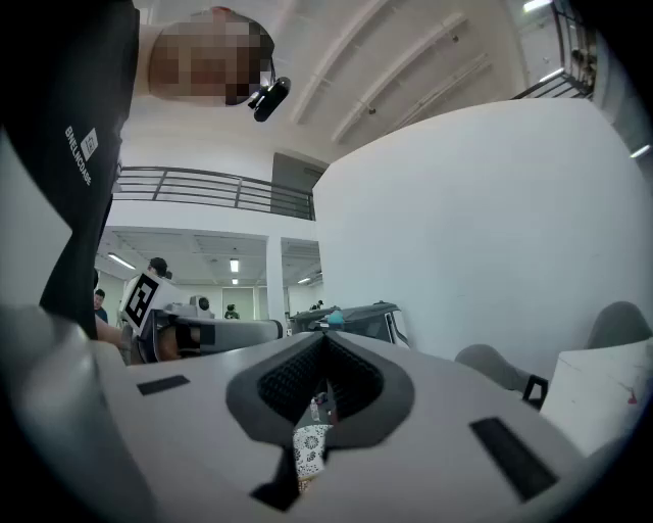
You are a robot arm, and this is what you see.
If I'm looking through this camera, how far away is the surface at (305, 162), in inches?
159.9 inches

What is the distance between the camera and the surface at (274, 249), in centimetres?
252.3 centimetres

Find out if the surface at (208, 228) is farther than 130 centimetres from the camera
Yes

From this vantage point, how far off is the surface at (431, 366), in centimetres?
5.7 centimetres

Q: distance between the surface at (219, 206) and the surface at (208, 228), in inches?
16.7 inches

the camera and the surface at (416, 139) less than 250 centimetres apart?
Yes

